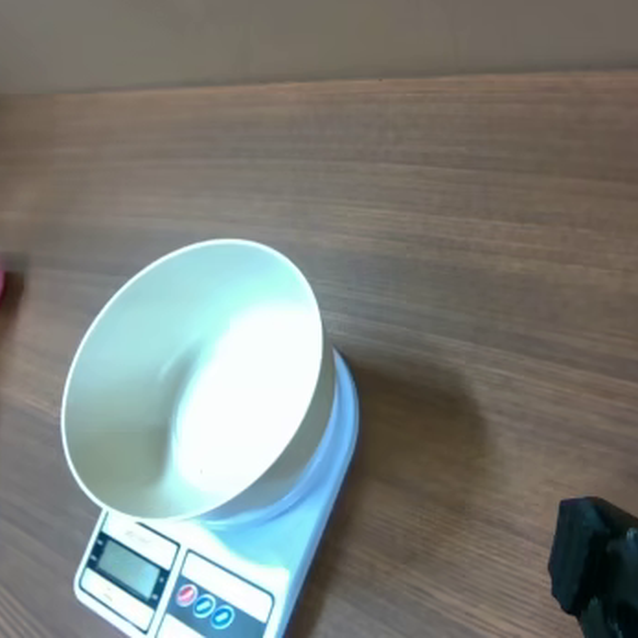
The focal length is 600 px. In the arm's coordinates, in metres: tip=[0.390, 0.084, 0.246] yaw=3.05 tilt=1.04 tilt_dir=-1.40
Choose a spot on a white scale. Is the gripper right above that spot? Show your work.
White scale: at (184, 580)
Spot straight below the gripper: (491, 627)
Gap right in the picture ~ -0.172 m
Gap up in the picture ~ 0.026 m
Picture right, in the arm's axes = (cos(yaw), sin(yaw)) = (cos(3.05), sin(3.05)) = (-0.996, 0.091)
Picture up, in the arm's axes = (-sin(yaw), cos(yaw)) = (-0.091, -0.996)
Move = gap right * picture right + gap up * picture up = -0.172 * (-0.996, 0.091) + 0.026 * (-0.091, -0.996) = (0.169, -0.042) m
Goal = tip + move = (0.390, 0.084) + (0.169, -0.042) = (0.559, 0.042) m
Distance to move = sqrt(0.169**2 + (-0.042)**2) = 0.174 m
Lined up (within 0.02 m)? 0.174 >= 0.02, so no
